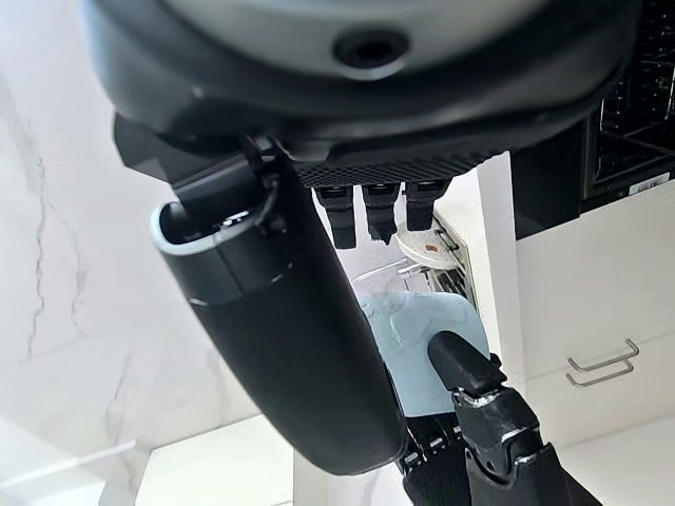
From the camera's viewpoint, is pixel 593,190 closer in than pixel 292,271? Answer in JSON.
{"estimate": false}
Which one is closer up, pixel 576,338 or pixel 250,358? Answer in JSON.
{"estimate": "pixel 250,358"}
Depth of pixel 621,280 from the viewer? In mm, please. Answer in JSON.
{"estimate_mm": 494}
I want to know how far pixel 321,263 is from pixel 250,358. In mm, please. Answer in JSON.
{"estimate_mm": 26}
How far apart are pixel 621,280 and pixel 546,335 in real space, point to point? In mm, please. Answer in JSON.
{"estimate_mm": 140}
